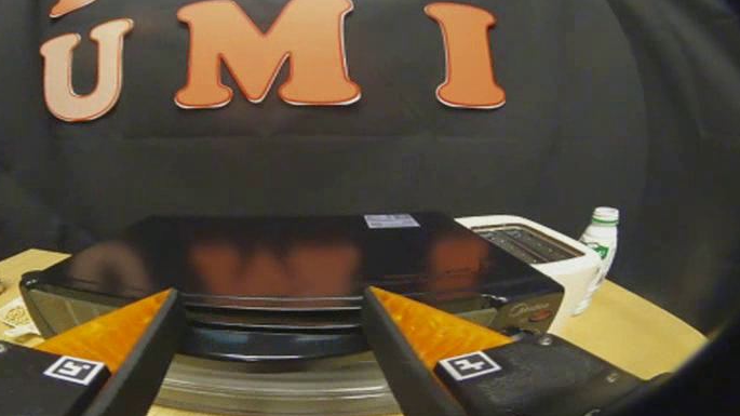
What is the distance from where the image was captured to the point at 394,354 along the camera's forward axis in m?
0.121

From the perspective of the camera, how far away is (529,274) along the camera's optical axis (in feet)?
0.713

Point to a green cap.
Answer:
(605, 216)

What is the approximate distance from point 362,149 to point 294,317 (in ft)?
1.978

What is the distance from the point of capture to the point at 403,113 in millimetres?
730

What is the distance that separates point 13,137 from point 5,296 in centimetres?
61.9

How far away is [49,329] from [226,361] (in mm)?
153

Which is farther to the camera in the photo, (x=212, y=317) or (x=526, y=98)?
(x=526, y=98)

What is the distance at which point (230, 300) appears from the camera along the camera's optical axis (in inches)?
6.84

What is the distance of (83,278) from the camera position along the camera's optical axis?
166 mm

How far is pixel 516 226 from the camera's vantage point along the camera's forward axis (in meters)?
0.542

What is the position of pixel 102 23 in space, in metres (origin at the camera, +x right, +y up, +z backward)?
(-0.626, 0.525, -0.564)

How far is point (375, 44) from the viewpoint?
67.9cm

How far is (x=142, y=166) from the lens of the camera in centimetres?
68.4

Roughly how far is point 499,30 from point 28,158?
4.273ft

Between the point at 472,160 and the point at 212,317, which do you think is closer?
the point at 212,317

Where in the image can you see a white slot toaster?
(528, 242)

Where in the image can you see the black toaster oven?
(286, 258)

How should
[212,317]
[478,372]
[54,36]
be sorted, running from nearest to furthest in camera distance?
[478,372]
[212,317]
[54,36]

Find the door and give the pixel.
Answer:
(274, 390)

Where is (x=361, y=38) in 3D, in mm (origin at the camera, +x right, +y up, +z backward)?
(1, 406, -671)
